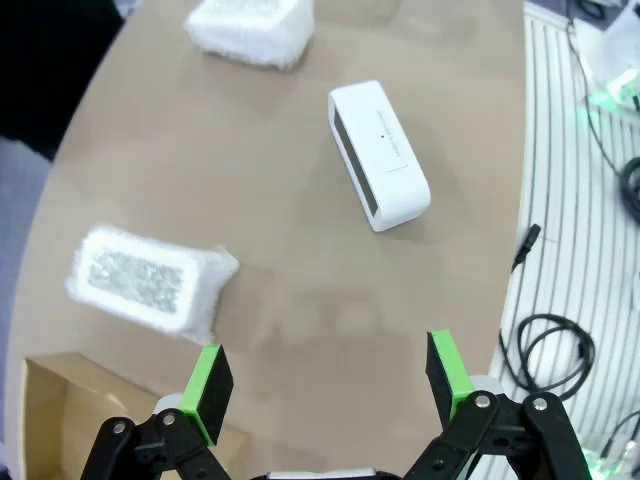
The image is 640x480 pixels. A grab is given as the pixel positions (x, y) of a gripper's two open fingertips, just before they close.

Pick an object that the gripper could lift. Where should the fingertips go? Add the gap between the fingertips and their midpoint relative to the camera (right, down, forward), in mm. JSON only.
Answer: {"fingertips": [[331, 163], [422, 151]], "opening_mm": 89, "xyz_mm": [51, -84, 334]}

